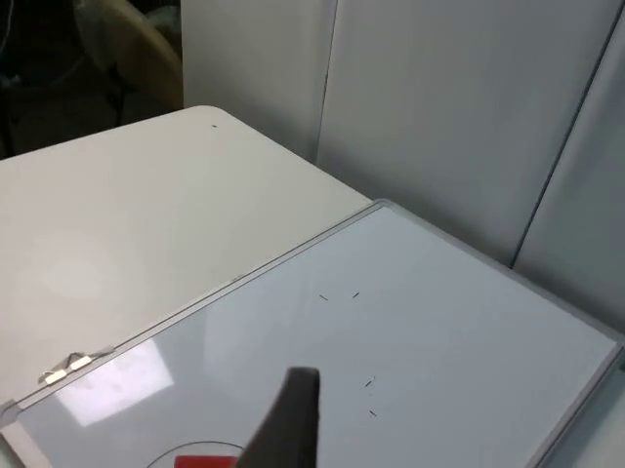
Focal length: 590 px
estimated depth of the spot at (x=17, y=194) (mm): 834
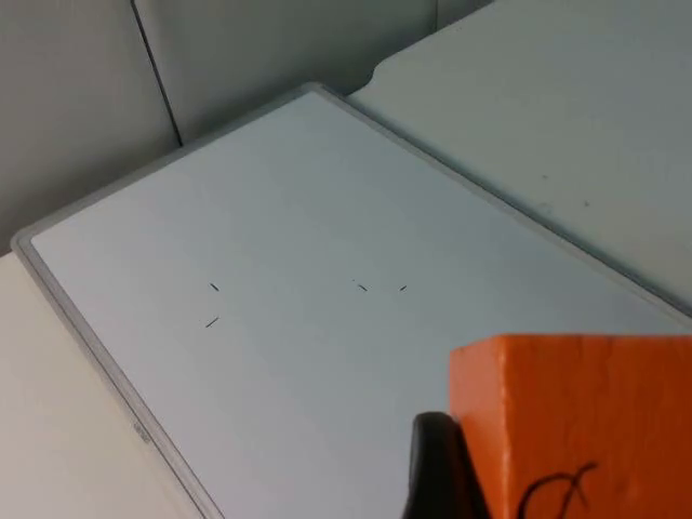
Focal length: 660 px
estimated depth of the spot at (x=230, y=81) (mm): 779
